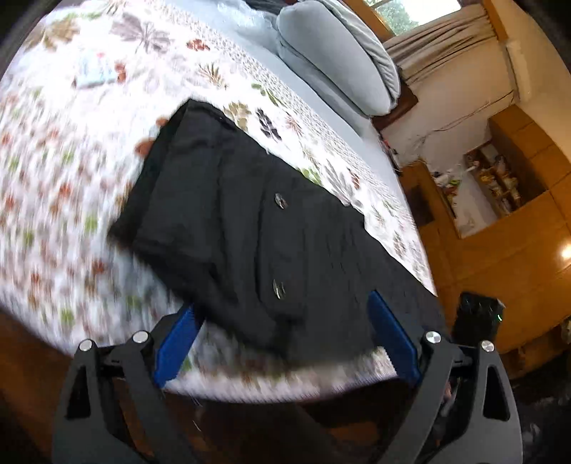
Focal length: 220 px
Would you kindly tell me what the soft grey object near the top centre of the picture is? It looks like a pillow or cushion.
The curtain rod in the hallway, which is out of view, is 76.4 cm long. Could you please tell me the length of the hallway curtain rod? The hallway curtain rod is 76.4 cm long.
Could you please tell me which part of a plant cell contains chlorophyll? The chloroplast
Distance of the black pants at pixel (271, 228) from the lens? Approximately 8.1 inches
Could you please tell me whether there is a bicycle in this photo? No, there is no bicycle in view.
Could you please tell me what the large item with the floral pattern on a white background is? A bed covering
